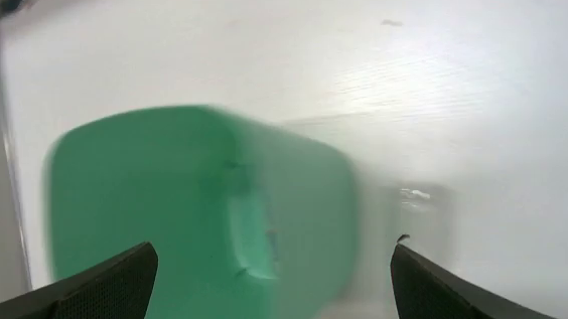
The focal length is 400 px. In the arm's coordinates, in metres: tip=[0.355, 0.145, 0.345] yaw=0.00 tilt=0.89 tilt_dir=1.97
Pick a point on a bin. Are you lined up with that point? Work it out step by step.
Bin: at (243, 204)
Going straight down, the gripper lands at: (410, 200)
Offset right in the picture ~ -0.218 m
Offset up in the picture ~ -0.014 m
Picture right, in the arm's axes = (cos(yaw), sin(yaw)) = (cos(0.00), sin(0.00)) = (1.000, 0.000)
Picture up, in the arm's axes = (-sin(yaw), cos(yaw)) = (0.000, 1.000)
Move = offset right * picture right + offset up * picture up = -0.218 * (1.000, 0.000) + (-0.014) * (0.000, 1.000) = (-0.218, -0.014) m
Goal = tip + move = (0.355, 0.145) + (-0.218, -0.014) = (0.137, 0.131) m
Distance to move = sqrt((-0.218)**2 + (-0.014)**2) = 0.218 m
Lined up (within 0.02 m)? 0.218 >= 0.02, so no
